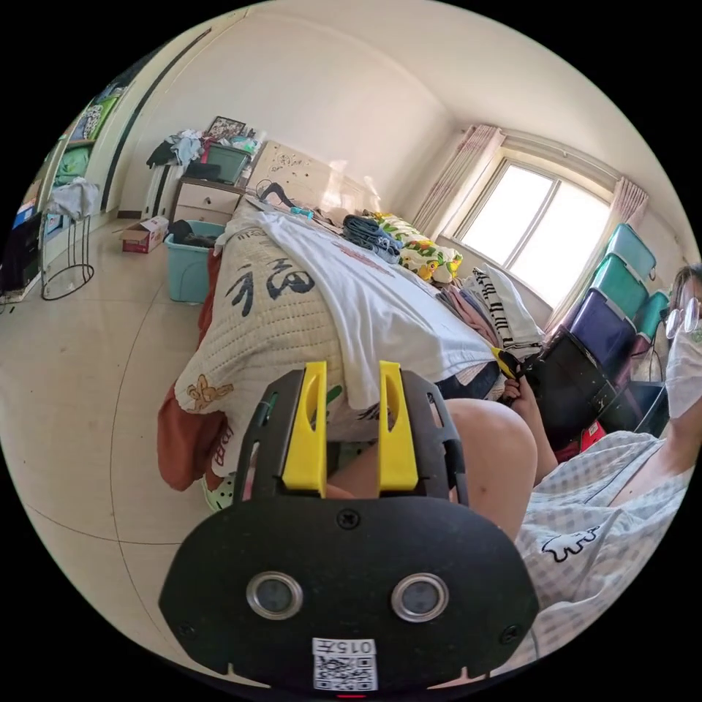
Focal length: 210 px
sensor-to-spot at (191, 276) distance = 0.79 metres
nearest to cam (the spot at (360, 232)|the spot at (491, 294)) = The spot at (491, 294)
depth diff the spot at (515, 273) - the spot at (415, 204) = -0.66 metres
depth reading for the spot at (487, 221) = 2.13 metres
